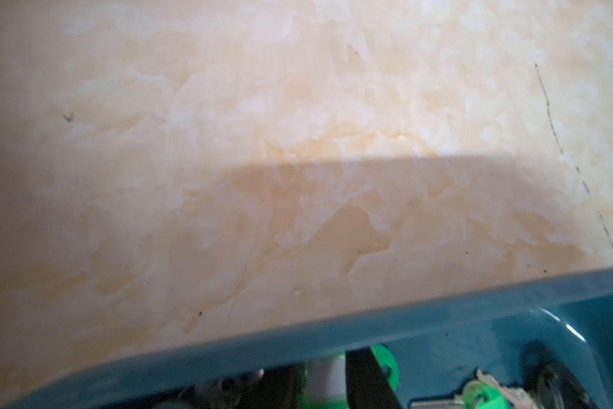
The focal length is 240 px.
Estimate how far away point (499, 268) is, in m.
0.134
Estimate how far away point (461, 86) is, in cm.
16.0
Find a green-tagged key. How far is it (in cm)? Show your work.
Pixel: (479, 407)
Edges: (410, 403), (506, 403)
Apparent size = 506 − 410 = 96 px
True size ≈ 4.6 cm
Distance from the camera = focal length × true size ÷ apparent size = 240 × 4.6 ÷ 96 = 11.5 cm
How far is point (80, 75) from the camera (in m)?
0.119
